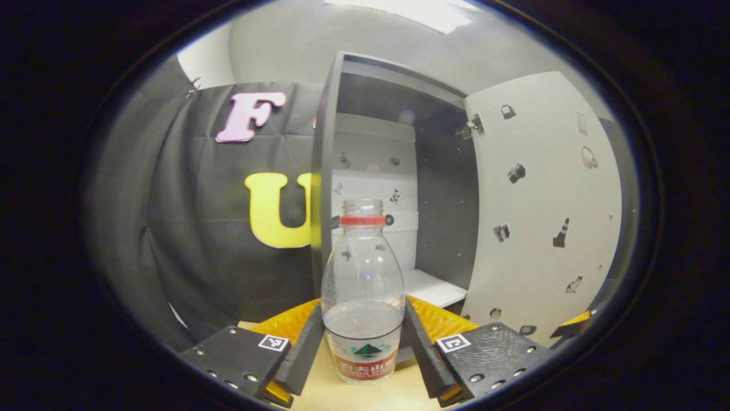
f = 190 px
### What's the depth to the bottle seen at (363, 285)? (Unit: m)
approx. 0.105 m

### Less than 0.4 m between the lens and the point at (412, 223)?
nope

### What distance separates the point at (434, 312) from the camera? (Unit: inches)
approx. 4.2 in

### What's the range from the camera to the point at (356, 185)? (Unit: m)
approx. 0.593 m

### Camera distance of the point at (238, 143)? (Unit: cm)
approx. 61.9 cm

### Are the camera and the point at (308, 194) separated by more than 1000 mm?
nope

